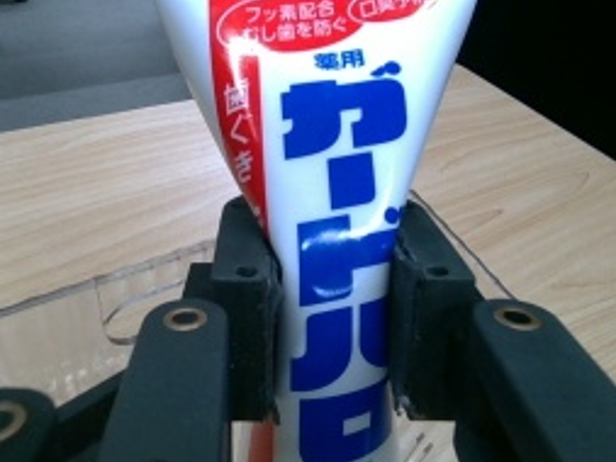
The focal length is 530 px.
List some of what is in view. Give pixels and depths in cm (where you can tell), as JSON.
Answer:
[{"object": "white toothpaste tube", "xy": [332, 159], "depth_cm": 8.2}, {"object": "clear plastic box", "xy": [49, 327]}]

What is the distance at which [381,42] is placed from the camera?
0.265 feet

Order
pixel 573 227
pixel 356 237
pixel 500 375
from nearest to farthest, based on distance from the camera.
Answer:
pixel 500 375 → pixel 356 237 → pixel 573 227

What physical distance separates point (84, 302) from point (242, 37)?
0.183 meters

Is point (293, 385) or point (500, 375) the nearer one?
point (500, 375)

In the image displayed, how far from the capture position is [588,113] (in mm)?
932

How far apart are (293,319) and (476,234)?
0.818ft

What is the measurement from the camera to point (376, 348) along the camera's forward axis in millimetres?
90

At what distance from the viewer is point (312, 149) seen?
8.1cm

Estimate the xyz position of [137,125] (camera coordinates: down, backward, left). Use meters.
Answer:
(-0.070, -0.339, 0.113)

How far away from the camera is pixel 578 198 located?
0.360 m

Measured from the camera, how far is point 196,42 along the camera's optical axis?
80 mm

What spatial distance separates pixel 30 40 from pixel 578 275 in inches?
70.99

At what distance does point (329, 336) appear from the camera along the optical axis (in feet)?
0.286

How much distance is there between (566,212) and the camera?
346mm

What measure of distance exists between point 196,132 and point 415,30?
27.9cm

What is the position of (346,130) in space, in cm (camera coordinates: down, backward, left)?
(-1.6, -8.2, -0.6)

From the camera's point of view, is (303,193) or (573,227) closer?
(303,193)
